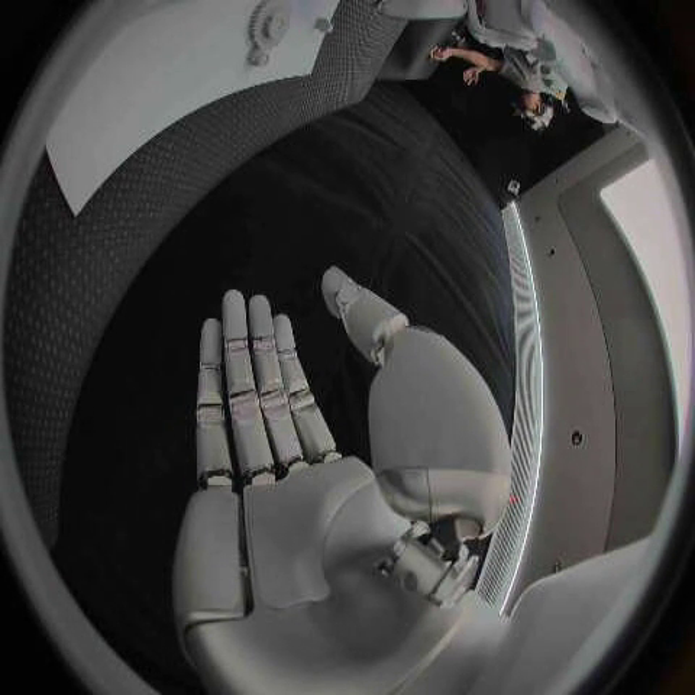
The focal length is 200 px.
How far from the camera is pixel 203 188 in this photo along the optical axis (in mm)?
214

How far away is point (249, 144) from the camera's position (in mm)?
243

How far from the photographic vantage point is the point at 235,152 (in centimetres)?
22.7

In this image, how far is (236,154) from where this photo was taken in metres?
0.231
